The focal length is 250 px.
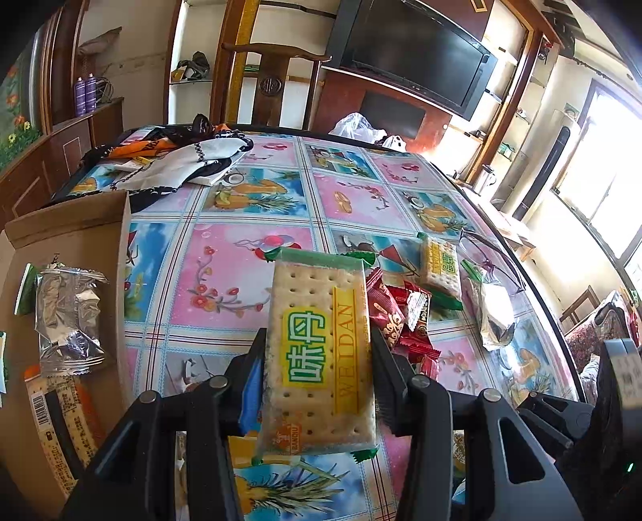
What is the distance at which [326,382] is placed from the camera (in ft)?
0.300

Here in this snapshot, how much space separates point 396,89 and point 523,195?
1.884 m

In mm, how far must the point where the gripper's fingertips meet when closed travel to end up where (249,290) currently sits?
92

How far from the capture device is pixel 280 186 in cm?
32.3

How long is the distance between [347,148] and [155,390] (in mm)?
551

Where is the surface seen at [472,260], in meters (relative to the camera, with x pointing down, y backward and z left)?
(-0.014, -0.316, -0.225)

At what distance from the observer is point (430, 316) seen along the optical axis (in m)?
0.228

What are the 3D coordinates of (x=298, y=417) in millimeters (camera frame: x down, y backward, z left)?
(56, -82, 8)

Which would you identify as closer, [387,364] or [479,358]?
[387,364]

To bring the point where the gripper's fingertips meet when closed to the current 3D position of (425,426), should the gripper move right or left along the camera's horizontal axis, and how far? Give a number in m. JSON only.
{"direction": "right", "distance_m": 0.029}

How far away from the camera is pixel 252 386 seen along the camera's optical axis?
0.256 ft

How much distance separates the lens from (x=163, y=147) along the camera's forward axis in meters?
0.309

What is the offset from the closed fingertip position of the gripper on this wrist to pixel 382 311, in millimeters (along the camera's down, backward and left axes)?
(-5, -38, -44)

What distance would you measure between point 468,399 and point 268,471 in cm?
12.3

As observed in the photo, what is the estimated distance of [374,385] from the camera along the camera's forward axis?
0.304 feet

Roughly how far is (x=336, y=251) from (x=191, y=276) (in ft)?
0.475

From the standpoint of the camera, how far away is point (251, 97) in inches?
44.40

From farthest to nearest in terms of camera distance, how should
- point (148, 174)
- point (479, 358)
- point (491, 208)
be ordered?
1. point (491, 208)
2. point (148, 174)
3. point (479, 358)

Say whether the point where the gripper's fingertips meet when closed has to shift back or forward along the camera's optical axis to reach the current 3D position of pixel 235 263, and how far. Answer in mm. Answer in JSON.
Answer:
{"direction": "forward", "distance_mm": 84}

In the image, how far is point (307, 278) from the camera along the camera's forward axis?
4.52 inches

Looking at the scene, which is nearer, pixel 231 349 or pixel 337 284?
pixel 337 284

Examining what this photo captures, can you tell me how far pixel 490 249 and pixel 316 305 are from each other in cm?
37.4

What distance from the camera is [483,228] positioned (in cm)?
38.0

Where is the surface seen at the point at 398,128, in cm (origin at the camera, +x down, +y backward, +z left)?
(-102.3, -150.3, -56.9)

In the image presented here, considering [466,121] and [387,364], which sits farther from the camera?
[466,121]

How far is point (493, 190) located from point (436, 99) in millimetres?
1184

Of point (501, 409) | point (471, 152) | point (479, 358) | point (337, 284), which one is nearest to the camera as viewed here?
point (501, 409)
